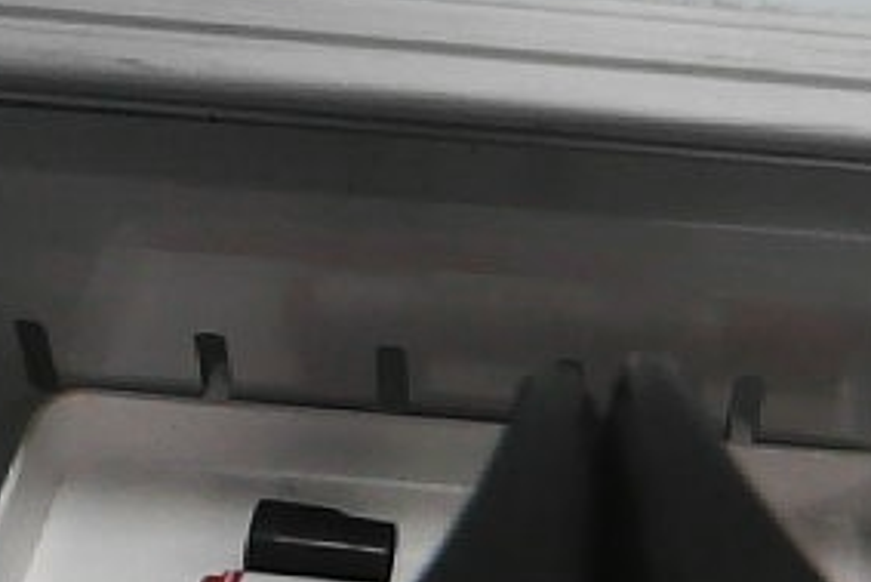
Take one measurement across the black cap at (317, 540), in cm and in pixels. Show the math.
Physical size ≈ 3.3 cm
Edges: (246, 533), (393, 549)
Apparent size = √((393 − 246)² + (549 − 533)²) = 148 px
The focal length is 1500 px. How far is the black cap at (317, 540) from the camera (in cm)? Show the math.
Depth = focal length × physical size / apparent size = 1500 × 3.3 / 148 = 33.4 cm
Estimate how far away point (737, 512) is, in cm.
8.9
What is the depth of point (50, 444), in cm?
34.0
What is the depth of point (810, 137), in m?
0.22
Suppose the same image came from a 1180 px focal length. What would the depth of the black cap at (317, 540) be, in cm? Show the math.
Depth = focal length × physical size / apparent size = 1180 × 3.3 / 148 = 26.3 cm
